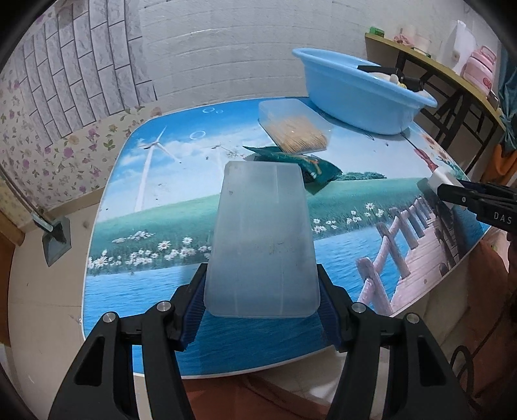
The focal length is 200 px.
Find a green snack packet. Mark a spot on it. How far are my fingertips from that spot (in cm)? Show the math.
Where the fingertips would meet: pixel (259, 267), depth ~ 13.1 cm
Green snack packet: pixel (316, 169), depth ~ 17.7 cm
Ahead = object depth - fingertip depth = 17.7 - 13.1 = 4.6 cm
Right of the fingertips ~ 5.4 cm
Down from the fingertips ~ -7.8 cm
Total distance = sqrt(ahead**2 + right**2 + down**2) = sqrt(4.6**2 + 5.4**2 + (-7.8)**2) = 10.5 cm
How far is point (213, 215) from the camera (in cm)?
16.0
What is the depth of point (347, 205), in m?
0.165
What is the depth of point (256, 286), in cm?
9.5
